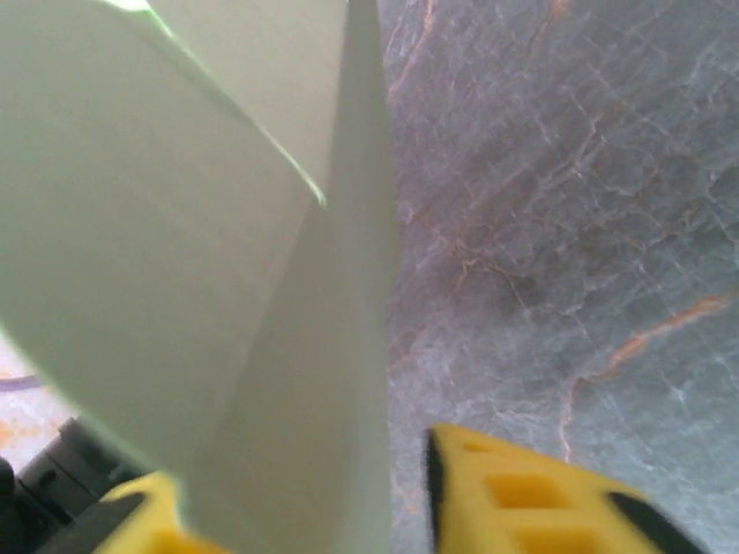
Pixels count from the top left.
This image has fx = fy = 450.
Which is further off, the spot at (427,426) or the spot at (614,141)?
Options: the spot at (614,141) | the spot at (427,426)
the spot at (427,426)
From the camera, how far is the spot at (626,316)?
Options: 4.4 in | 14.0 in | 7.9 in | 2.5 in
7.9 in
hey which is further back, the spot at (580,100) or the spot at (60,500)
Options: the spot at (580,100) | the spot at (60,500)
the spot at (580,100)
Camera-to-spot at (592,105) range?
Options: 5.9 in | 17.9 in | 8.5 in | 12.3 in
8.5 in
